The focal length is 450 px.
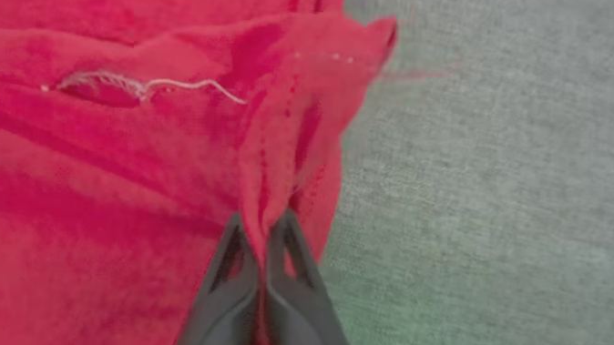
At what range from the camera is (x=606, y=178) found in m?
0.147

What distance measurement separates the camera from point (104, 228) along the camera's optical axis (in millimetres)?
113

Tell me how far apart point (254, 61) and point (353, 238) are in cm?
5.7

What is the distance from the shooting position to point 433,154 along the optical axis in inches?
5.51

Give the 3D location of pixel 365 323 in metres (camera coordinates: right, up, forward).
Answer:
(0.016, -0.041, 0.128)

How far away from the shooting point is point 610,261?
0.141 meters

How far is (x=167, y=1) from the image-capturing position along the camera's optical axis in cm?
12.7

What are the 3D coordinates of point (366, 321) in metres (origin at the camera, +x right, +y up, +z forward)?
(0.016, -0.040, 0.128)

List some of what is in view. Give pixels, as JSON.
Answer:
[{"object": "loose white thread", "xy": [141, 86]}]

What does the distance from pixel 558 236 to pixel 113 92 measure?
132 mm

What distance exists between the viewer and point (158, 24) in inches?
4.91

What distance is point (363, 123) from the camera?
0.456 feet

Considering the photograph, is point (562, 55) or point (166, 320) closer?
point (166, 320)

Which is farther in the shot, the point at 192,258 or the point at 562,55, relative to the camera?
the point at 562,55

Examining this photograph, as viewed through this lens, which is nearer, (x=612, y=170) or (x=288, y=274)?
(x=288, y=274)

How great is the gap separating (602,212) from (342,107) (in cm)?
8.9

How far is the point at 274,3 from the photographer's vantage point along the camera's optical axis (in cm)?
13.0

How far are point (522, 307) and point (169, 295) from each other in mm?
96
